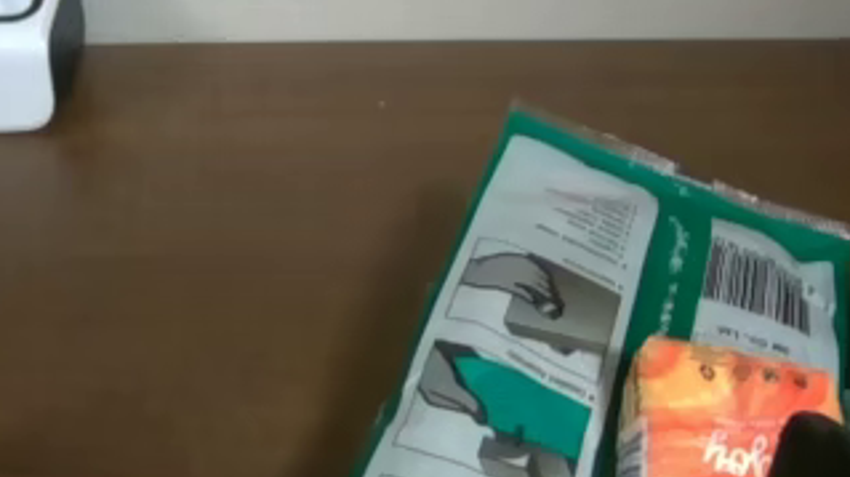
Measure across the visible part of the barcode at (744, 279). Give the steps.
True size: about 3.5 cm
Endpoints: (709, 266), (806, 302)
Size in the image = sqrt((806 - 709)^2 + (302 - 266)^2) = 103 px
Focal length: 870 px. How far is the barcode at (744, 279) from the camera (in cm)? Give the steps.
Depth = focal length * true size / size in the image = 870 * 3.5 / 103 = 29.6 cm
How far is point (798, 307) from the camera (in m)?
0.296
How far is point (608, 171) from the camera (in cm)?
34.1
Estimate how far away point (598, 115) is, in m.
0.516
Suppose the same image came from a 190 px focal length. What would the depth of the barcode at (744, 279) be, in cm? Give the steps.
Depth = focal length * true size / size in the image = 190 * 3.5 / 103 = 6.5 cm
